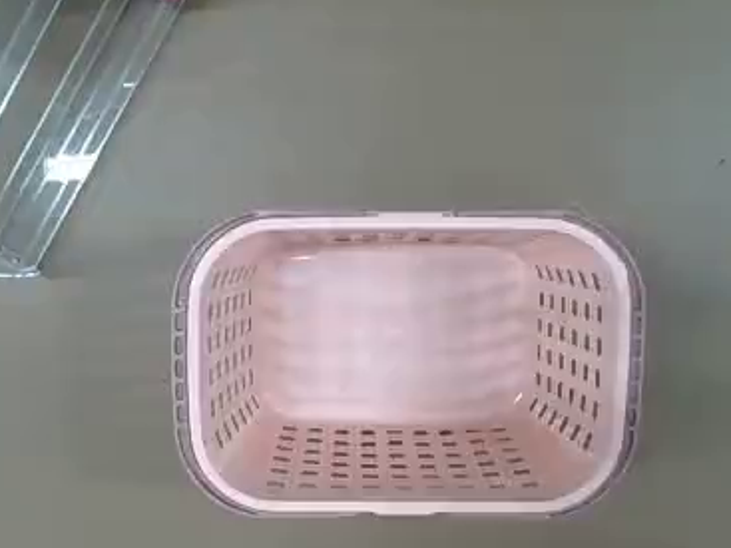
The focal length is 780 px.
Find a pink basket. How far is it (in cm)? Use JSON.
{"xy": [403, 363], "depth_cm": 66.7}
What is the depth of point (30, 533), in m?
0.70
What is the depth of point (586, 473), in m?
0.51
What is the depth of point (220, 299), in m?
0.54
